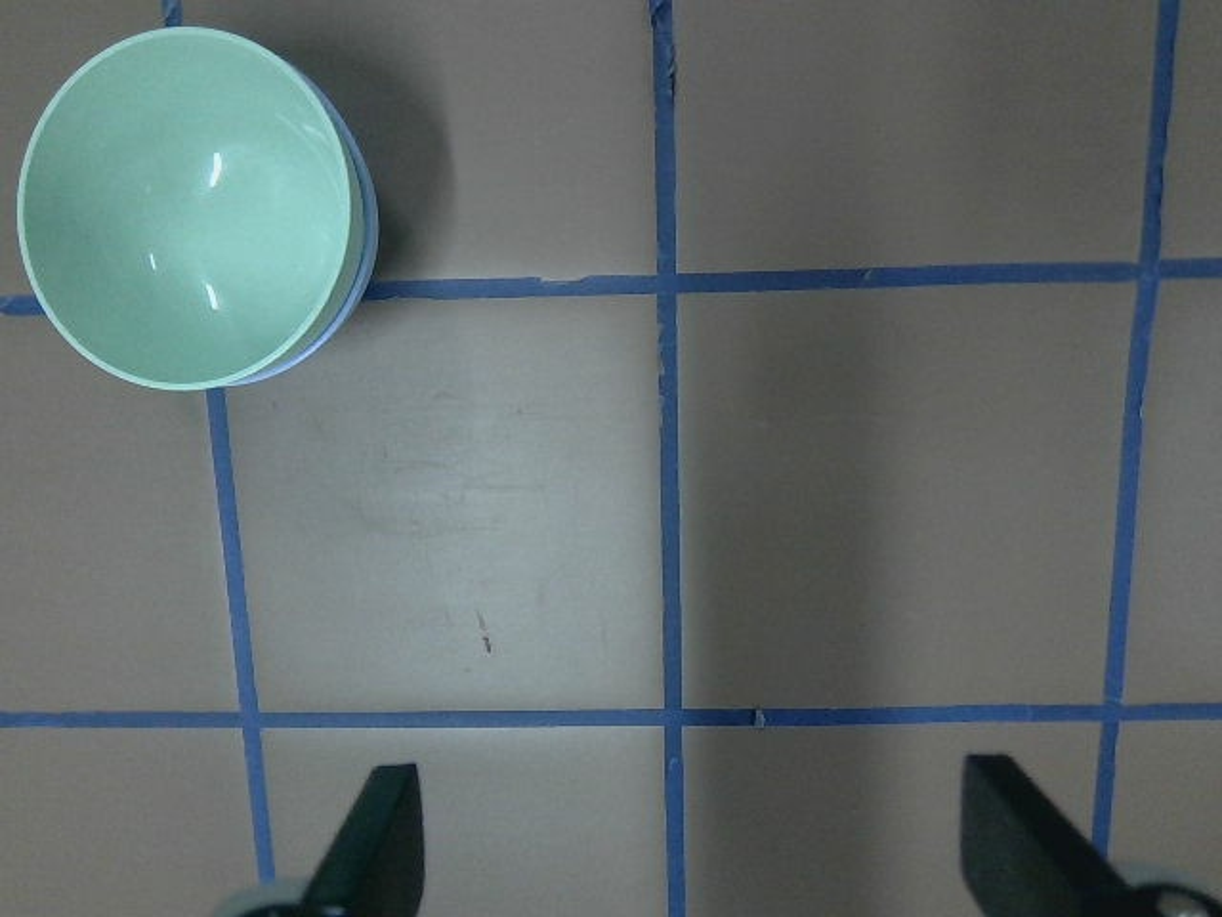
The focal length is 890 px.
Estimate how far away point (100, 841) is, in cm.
55.1
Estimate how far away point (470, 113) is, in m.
0.442
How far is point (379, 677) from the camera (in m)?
0.522
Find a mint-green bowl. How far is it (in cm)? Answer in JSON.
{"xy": [193, 218], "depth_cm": 45.3}
